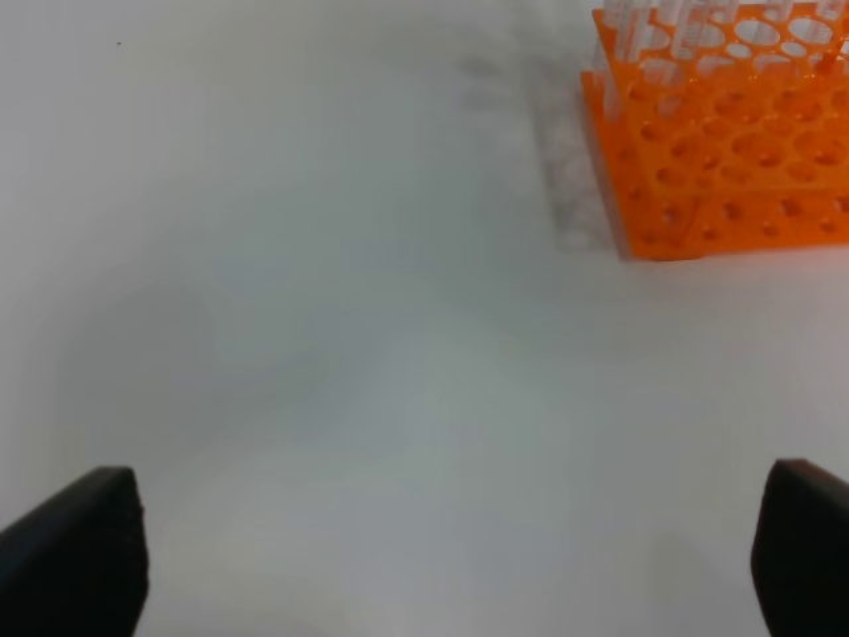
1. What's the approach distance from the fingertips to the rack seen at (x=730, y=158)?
27.9 cm or so.
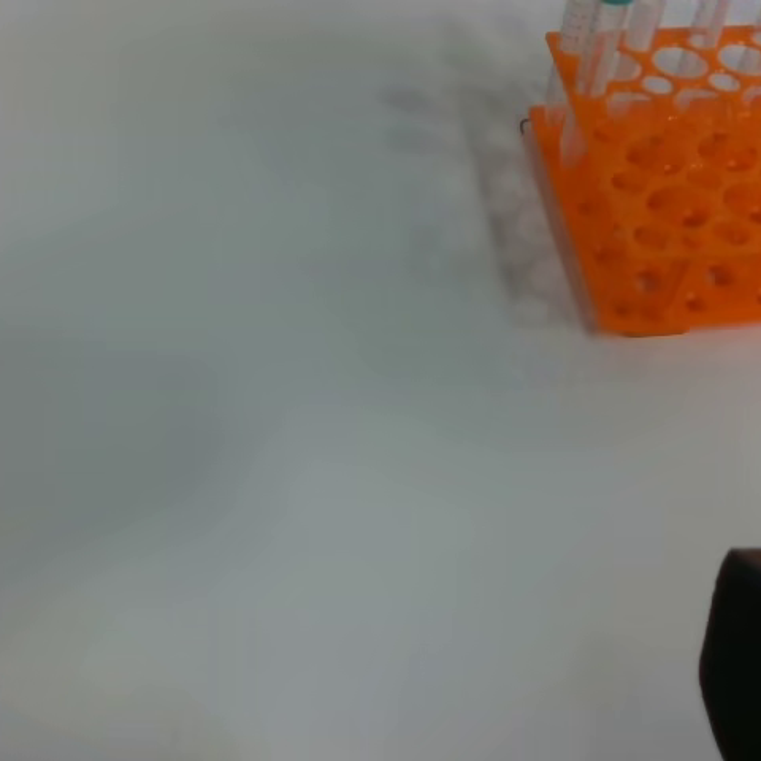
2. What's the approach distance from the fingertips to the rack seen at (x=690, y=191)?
28.3 cm or so.
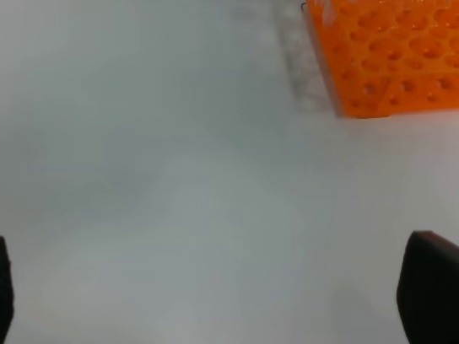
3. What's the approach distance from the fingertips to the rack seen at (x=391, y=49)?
27.9 cm or so.
